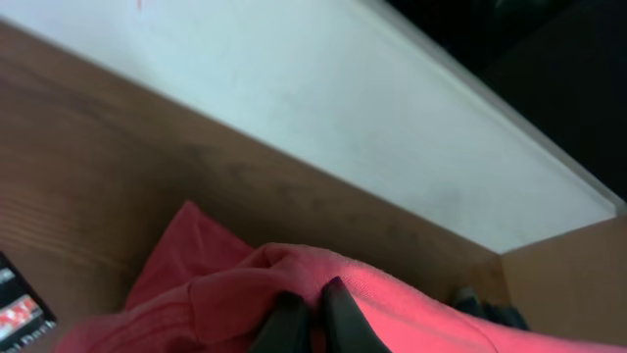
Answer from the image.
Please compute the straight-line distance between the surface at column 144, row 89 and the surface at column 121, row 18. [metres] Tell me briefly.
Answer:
Somewhere around 0.137 meters.
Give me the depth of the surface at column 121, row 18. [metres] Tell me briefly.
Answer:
It's about 0.519 meters away.
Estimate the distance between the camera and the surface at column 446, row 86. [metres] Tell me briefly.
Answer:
That's 0.584 meters.
